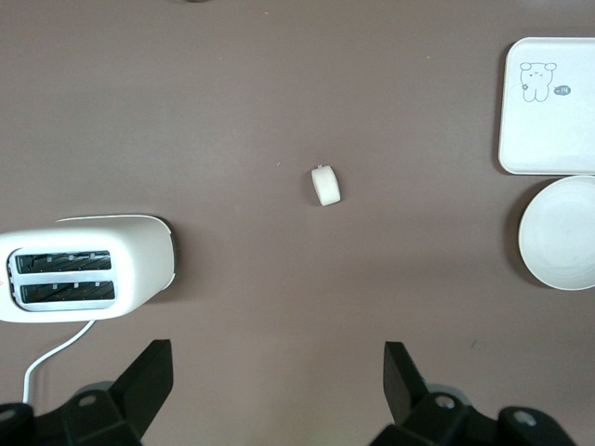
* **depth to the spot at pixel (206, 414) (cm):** 67.9
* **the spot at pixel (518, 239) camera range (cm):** 62.5
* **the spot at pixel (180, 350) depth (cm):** 66.3
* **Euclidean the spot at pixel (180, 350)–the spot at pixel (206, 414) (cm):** 13.6
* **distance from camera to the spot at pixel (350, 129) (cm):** 61.7
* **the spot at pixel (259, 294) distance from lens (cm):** 65.1
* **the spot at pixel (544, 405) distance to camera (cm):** 68.0
